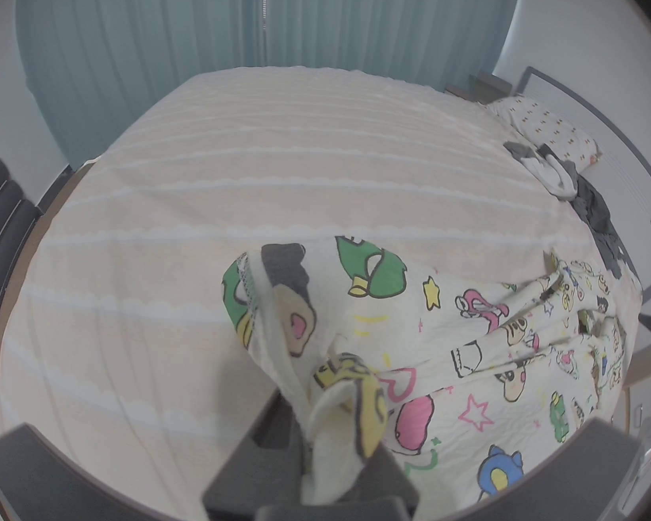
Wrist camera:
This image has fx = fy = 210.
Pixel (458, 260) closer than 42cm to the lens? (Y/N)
Y

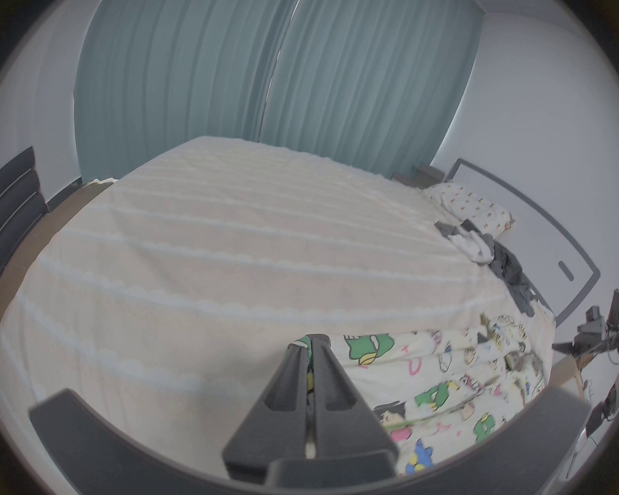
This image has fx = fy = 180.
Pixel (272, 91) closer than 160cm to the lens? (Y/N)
Y

